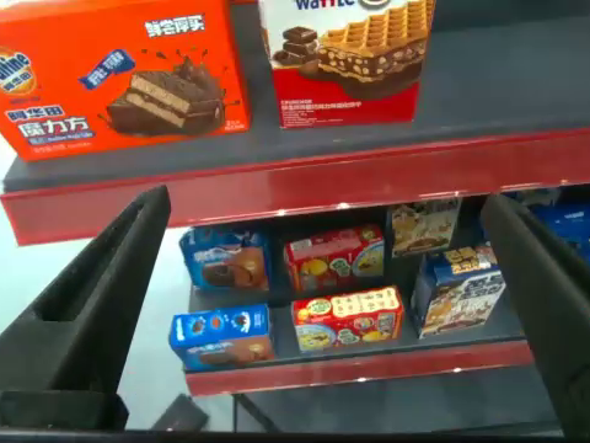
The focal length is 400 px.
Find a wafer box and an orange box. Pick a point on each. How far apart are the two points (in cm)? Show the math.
Wafer box: pixel (347, 44), depth ≈ 24.2 cm
Orange box: pixel (92, 75), depth ≈ 24.8 cm
Difference in the image plane ≈ 15.8 cm
Depth difference = 24.8 - 24.2 = 0.6 cm
Total distance = sqrt(difference in the image plane^2 + depth difference^2) = sqrt(15.8^2 + 0.6^2) = 15.8 cm
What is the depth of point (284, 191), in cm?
28.4
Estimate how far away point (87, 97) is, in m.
0.260
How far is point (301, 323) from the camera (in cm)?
54.0
